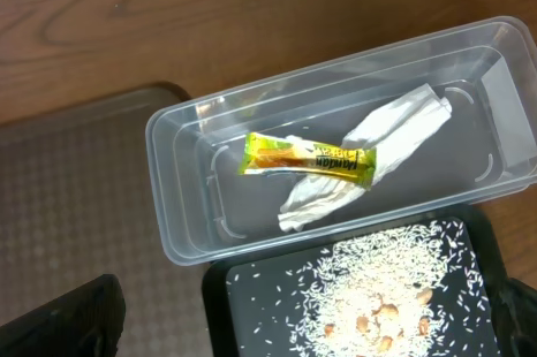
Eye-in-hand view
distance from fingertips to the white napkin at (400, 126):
29.6 centimetres
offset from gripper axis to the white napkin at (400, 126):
9.3 centimetres to the right, 3.9 centimetres down
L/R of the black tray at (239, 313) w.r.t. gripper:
left
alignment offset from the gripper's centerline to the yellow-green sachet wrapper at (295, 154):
0.9 centimetres to the left, 6.6 centimetres down
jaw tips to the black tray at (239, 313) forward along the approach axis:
21.2 centimetres
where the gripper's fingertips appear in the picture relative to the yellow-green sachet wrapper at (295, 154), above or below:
below
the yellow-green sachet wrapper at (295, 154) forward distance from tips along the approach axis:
26.9 centimetres
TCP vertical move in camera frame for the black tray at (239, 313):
down
